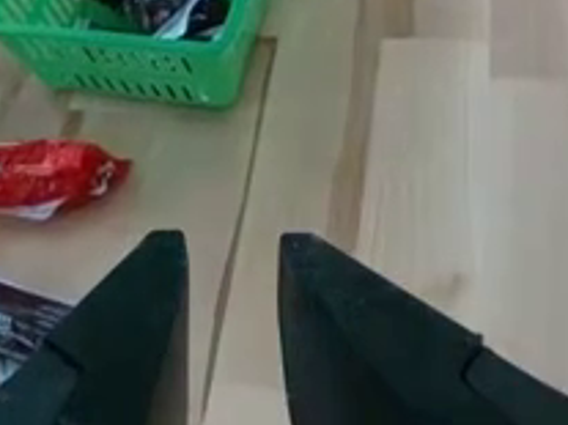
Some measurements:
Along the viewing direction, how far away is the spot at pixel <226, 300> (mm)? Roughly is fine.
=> The spot at pixel <226, 300> has a depth from the camera of 327 millimetres.
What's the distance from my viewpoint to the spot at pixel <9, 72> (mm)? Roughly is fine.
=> The z-distance from the camera to the spot at pixel <9, 72> is 398 millimetres.
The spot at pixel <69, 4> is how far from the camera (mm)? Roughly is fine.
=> The camera is separated from the spot at pixel <69, 4> by 396 millimetres.
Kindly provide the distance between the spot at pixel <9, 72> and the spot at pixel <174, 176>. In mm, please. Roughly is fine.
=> The distance from the spot at pixel <9, 72> to the spot at pixel <174, 176> is 106 millimetres.
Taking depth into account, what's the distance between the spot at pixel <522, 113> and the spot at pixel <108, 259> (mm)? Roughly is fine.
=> The straight-line distance between the spot at pixel <522, 113> and the spot at pixel <108, 259> is 168 millimetres.
